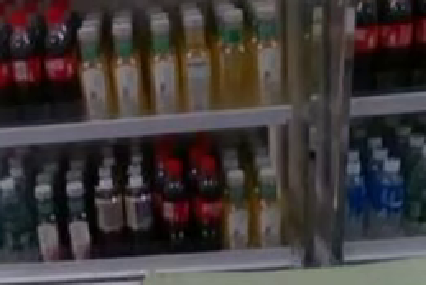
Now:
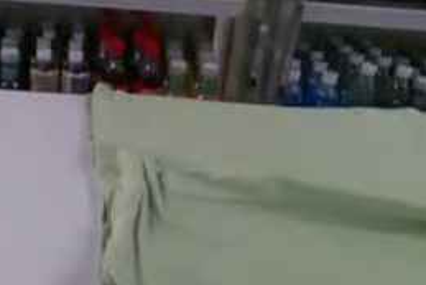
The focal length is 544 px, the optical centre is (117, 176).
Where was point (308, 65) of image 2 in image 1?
[367, 153]
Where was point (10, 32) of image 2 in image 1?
[74, 164]
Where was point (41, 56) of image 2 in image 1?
[104, 186]
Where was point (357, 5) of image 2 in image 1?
[406, 94]
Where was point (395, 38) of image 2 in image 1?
out of view
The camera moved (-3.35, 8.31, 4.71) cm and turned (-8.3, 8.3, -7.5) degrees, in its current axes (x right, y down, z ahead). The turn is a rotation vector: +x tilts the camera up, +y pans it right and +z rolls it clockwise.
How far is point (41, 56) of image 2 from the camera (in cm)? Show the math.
In image 1: (104, 186)
Lens distortion: small
Corrected for the turn = (104, 186) rotated by (8.3, -8.3, 7.5) degrees = (28, 99)
Shift in y = 99 − 56 = 43 px
Pixels from centre = 99 − 176 = -77 px
Depth = (focal length × move down − pixels from centre × move ahead) / shift = (544 × 8.31 − (-77) × 4.71) / 43 = (4520.64 − (-362.67)) / 43 = 4883.31 / 43 = 113.6 cm
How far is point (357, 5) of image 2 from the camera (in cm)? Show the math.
In image 1: (406, 94)
Lens distortion: small
Corrected for the turn = (406, 94) rotated by (8.3, -8.3, 7.5) degrees = (331, 52)
Shift in y = 52 − 5 = 47 px
Pixels from centre = 52 − 176 = -124 px
Depth = (focal length × move down − pixels from centre × move ahead) / shift = (544 × 8.31 − (-124) × 4.71) / 47 = (4520.64 − (-584.04)) / 47 = 5104.68 / 47 = 108.6 cm
